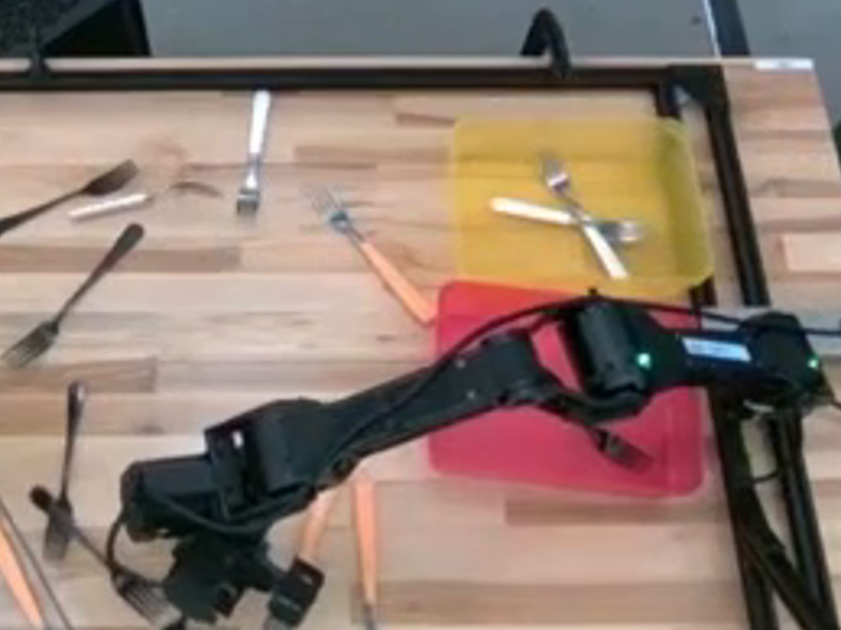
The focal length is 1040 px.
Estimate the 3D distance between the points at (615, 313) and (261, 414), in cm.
27.2
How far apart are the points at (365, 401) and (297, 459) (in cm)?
6.7
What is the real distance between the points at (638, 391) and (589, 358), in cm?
4.0
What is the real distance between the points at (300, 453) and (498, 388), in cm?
15.4
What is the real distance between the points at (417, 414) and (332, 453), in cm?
7.0
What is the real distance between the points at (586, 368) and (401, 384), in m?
0.134
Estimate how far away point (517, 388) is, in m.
0.713
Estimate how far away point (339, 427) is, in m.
0.764
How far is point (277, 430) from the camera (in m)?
0.777
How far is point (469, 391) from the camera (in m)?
0.728
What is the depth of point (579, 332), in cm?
75.5
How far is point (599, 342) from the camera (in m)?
0.746
